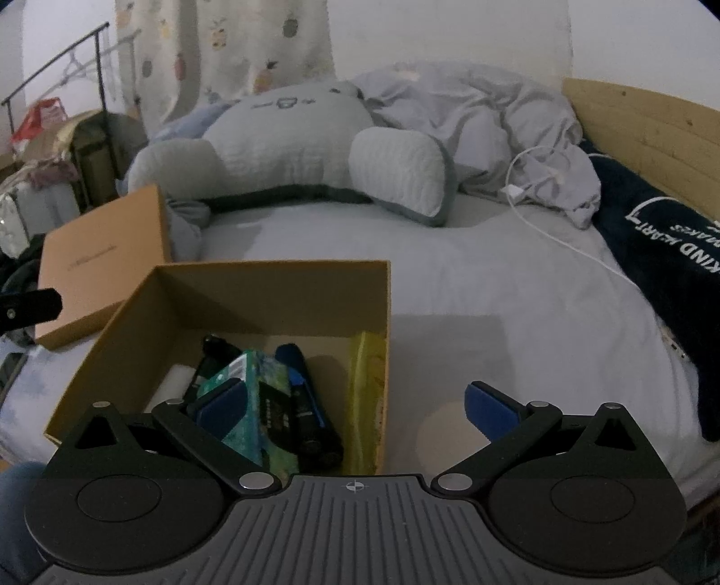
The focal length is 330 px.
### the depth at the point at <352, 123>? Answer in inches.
Approximately 27.8 inches

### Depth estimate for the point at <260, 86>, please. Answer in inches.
Approximately 47.8 inches

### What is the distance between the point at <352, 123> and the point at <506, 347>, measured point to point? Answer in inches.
Approximately 23.6 inches

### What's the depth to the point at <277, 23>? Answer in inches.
Approximately 40.8 inches

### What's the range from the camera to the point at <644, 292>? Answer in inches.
Approximately 17.0 inches

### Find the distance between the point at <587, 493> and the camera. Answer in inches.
Approximately 1.7 inches

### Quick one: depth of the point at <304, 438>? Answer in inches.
Approximately 10.5 inches

